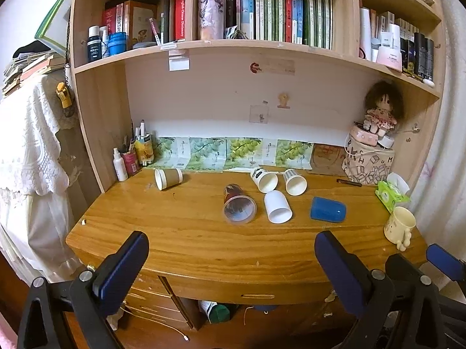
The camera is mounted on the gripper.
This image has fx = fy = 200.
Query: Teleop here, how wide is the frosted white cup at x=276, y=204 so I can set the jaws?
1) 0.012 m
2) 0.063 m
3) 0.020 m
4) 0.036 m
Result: 2
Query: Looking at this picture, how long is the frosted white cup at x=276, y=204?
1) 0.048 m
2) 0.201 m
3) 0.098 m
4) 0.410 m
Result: 3
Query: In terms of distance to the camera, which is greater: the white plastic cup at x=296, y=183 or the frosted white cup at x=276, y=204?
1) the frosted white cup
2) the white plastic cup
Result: 2
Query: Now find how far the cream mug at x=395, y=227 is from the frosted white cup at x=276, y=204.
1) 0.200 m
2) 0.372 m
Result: 2
